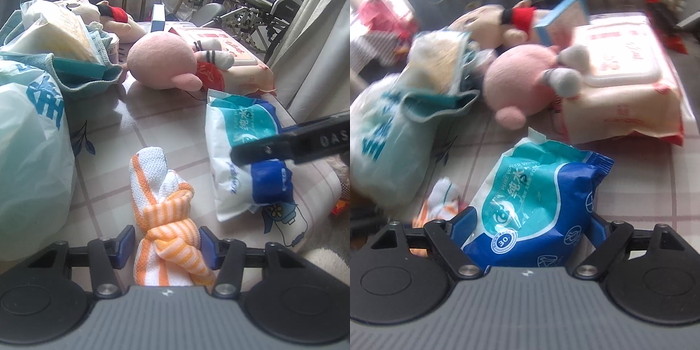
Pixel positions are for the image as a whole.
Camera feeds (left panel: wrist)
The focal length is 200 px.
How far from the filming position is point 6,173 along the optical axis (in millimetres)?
74

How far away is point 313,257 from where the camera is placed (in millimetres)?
203

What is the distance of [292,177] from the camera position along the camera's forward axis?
0.229 metres

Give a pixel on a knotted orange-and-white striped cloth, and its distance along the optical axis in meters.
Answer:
(165, 215), 0.128 meters

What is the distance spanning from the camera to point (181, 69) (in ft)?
0.702

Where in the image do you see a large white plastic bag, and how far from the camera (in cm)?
(3, 145), 6.9 cm

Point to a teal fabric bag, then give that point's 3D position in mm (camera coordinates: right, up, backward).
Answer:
(78,70), at (-97, 108, -168)

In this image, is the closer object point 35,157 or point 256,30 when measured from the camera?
point 35,157

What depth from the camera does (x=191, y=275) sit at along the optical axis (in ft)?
0.386

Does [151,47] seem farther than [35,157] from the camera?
Yes

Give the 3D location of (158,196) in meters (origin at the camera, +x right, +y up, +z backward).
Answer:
(-0.011, -0.015, -0.134)

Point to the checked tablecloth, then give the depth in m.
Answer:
(116, 150), 0.207 m

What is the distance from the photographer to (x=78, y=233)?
0.524ft

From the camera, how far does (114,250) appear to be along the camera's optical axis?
0.098 metres

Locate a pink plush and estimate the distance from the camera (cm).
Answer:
(165, 64), 20.8 cm

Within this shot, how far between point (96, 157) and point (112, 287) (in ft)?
0.535

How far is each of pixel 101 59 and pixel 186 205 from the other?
18.1cm

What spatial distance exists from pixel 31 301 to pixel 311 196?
0.951 ft

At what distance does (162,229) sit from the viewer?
0.123 metres

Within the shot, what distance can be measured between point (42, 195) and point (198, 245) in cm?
10.4

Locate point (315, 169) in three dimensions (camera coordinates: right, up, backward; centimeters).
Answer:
(20.9, 1.0, -24.6)

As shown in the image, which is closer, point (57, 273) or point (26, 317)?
point (26, 317)
